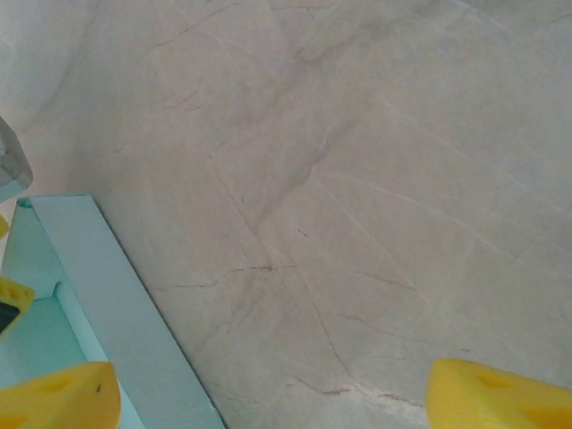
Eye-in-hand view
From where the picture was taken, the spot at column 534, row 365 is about 5.0in away.
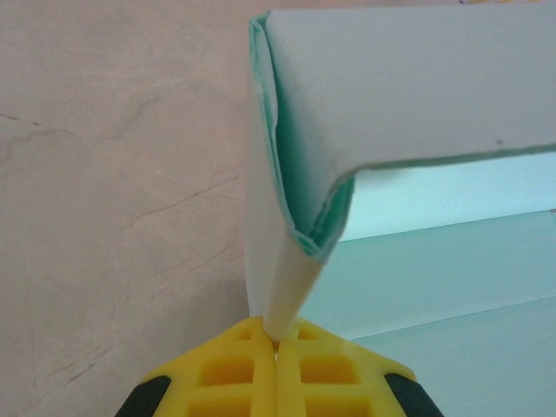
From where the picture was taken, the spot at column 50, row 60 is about 6.8in away.
